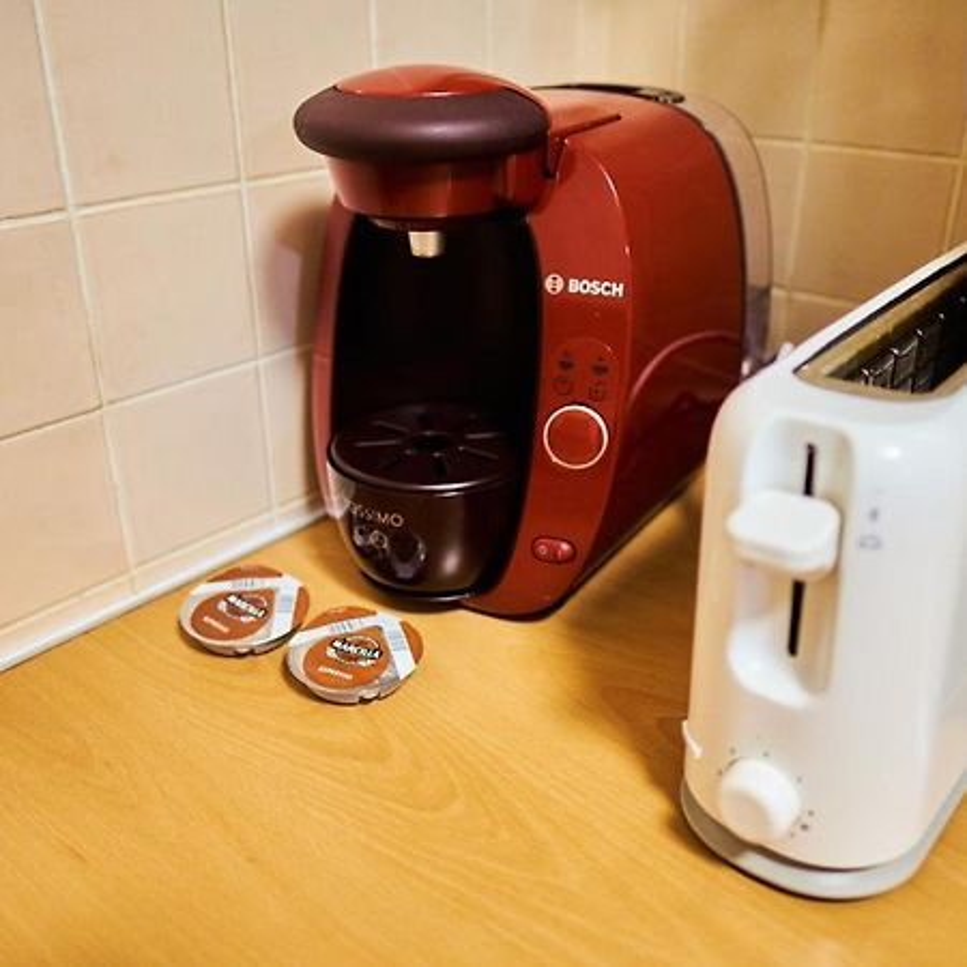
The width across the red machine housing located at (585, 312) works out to 211 millimetres.
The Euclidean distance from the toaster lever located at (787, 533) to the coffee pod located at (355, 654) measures 273 millimetres.
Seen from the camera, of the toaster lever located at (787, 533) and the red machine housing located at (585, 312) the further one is the red machine housing.
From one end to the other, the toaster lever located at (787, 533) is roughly 42 millimetres.
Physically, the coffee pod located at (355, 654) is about 67 millimetres in length.
